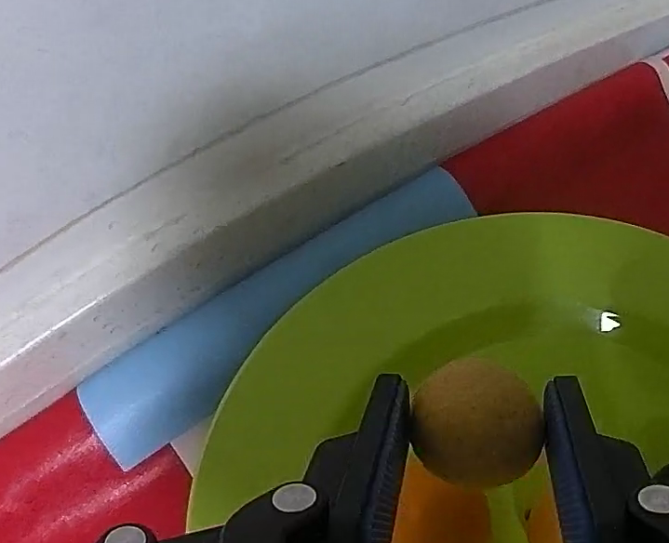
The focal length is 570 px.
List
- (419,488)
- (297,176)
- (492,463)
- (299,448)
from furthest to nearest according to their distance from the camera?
1. (297,176)
2. (299,448)
3. (419,488)
4. (492,463)

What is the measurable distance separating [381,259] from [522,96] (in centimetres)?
9.1

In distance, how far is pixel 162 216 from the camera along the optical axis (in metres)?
0.17

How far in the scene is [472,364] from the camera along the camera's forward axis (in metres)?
0.11

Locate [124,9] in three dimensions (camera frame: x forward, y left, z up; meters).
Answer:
(0.126, 0.056, 0.063)

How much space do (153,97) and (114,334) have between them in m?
0.08

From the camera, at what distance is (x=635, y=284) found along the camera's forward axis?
17.7cm

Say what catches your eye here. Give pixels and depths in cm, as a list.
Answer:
- tan round fruit (476, 432): 10.0 cm
- lime green plate (577, 286): 18.1 cm

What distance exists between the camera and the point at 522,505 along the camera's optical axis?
0.502 ft

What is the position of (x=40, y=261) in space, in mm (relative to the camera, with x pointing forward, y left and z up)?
(162, 93, 2)

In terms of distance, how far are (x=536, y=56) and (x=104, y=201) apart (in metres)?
0.17

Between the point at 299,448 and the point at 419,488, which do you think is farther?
the point at 299,448

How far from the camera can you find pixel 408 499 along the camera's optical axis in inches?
5.37

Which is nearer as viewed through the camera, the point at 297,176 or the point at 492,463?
the point at 492,463

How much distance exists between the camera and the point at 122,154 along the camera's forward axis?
0.16 metres

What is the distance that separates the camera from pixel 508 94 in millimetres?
207

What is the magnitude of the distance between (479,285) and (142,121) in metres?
0.12

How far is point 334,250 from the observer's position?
19.6 cm
